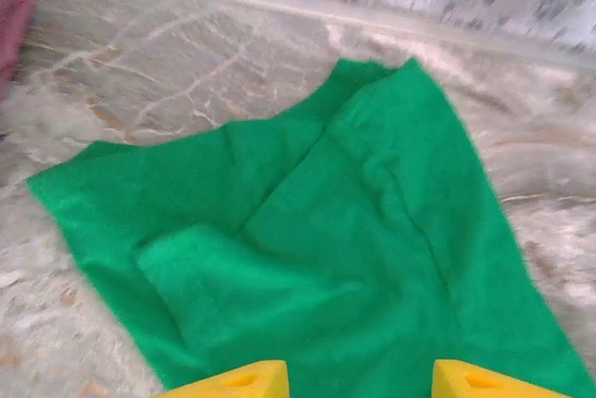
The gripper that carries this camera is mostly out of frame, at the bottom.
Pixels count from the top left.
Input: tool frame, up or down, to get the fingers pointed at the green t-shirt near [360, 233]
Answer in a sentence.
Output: You'd move down.
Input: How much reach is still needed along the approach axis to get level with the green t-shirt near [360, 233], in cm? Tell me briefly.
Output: Looks like 16.2 cm.
